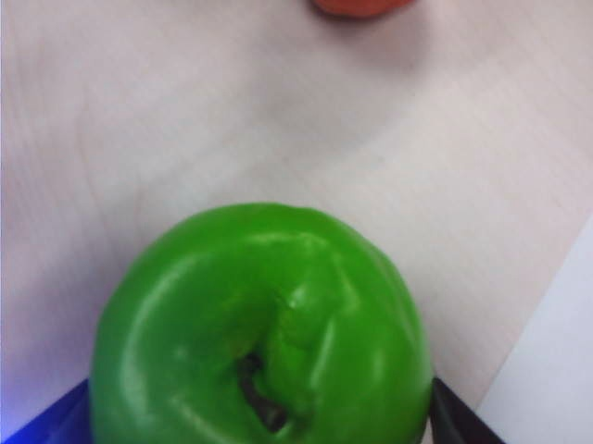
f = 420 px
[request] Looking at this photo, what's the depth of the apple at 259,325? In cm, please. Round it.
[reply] 9 centimetres
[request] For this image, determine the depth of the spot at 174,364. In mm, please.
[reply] 79 millimetres
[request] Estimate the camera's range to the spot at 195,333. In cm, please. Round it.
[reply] 8 centimetres
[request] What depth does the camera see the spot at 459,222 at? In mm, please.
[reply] 155 millimetres
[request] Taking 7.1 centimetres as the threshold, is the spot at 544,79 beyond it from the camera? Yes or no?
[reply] yes
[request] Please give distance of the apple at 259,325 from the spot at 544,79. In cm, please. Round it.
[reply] 15 centimetres
